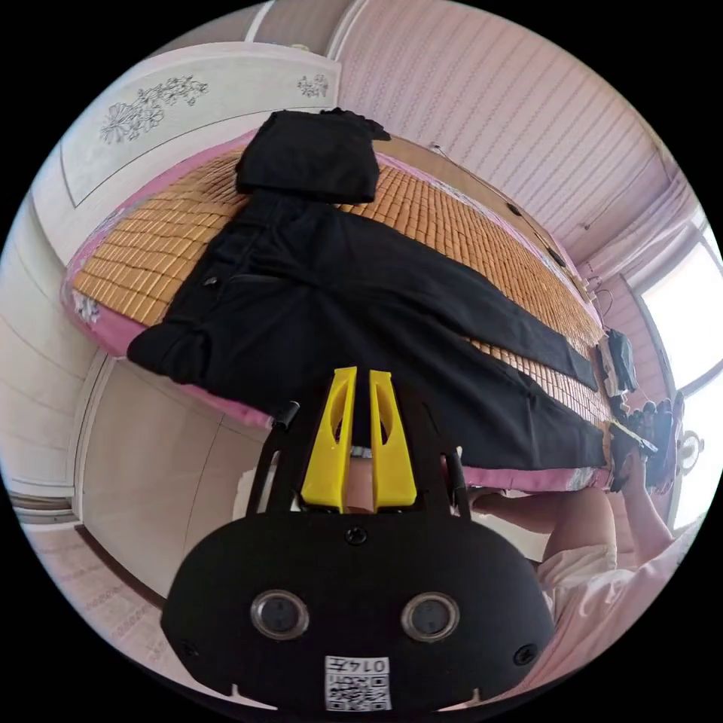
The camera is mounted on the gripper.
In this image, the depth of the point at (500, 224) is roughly 602 mm.
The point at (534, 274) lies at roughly 518 mm from the camera.
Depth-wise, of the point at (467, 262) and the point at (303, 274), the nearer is the point at (303, 274).
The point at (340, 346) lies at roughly 215 mm from the camera.
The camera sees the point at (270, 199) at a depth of 253 mm.
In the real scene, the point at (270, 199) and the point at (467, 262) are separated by 390 mm, point to point.
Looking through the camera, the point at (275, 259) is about 223 mm away.
